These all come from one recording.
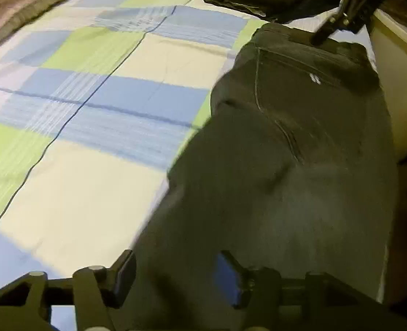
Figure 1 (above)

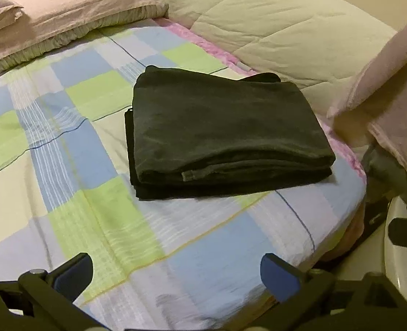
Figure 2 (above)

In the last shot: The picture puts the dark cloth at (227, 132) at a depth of 47.7 cm.
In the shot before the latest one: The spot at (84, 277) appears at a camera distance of 8.9 cm.
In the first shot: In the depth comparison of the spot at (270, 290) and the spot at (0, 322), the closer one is the spot at (0, 322).
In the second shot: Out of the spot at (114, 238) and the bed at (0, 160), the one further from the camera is the bed at (0, 160).
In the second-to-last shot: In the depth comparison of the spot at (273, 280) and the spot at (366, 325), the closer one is the spot at (366, 325).
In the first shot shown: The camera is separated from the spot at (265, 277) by 9.6 cm.
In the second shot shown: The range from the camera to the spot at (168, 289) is 35.4 cm.
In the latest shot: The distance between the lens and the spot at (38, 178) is 46.0 cm.
